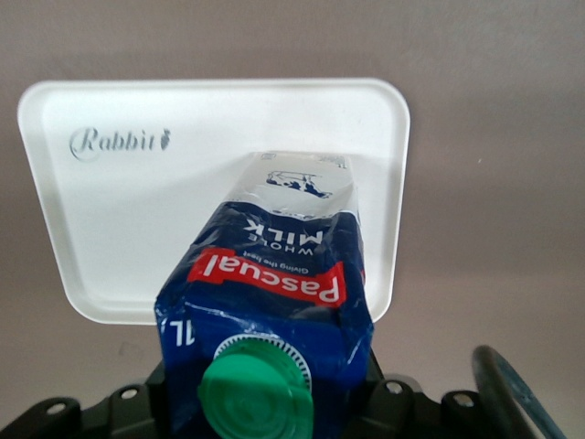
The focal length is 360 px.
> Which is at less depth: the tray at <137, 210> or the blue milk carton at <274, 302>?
blue milk carton
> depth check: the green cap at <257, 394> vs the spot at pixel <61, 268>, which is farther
spot at pixel <61, 268>
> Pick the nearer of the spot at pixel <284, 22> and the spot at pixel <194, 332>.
spot at pixel <194, 332>
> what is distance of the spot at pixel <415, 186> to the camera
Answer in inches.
11.7
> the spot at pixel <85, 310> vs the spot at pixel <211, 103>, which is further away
spot at pixel <85, 310>
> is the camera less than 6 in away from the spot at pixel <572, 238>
No
